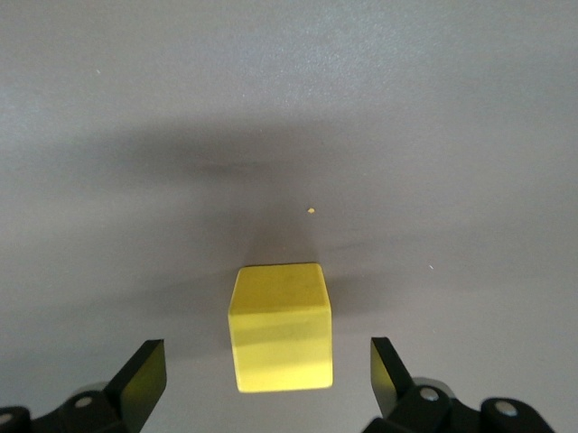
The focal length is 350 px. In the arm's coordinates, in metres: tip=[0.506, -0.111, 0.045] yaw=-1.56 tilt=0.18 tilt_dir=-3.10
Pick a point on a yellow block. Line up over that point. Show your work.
Yellow block: pixel (281, 327)
Going straight down, the gripper lands at: (268, 335)
Error right in the picture ≈ 0.006 m
Error up in the picture ≈ 0.004 m
Picture right, in the arm's axes = (cos(yaw), sin(yaw)) = (cos(-1.56), sin(-1.56)) = (0.011, -1.000)
Picture up, in the arm's axes = (-sin(yaw), cos(yaw)) = (1.000, 0.011)
Move = error right · picture right + error up · picture up = 0.006 · (0.011, -1.000) + 0.004 · (1.000, 0.011) = (0.004, -0.006) m
New position = tip + move = (0.506, -0.111) + (0.004, -0.006) = (0.510, -0.117) m
Distance to move = √(0.004² + (-0.006)²) = 0.007 m
Lined up before the move (within 0.02 m)? 0.007 < 0.02, so yes
